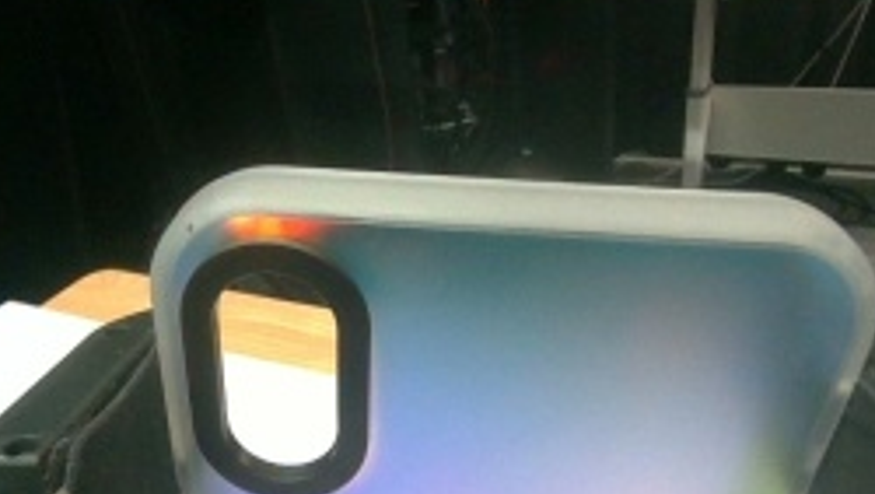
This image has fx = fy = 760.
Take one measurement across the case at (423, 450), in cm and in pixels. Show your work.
True span ≈ 6.5 cm
Opposite edges: (176, 450), (820, 450)
Span in pixels = 820 − 176 = 644 px
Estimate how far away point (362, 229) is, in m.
0.066
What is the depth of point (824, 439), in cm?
7.6
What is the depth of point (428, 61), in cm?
194.6
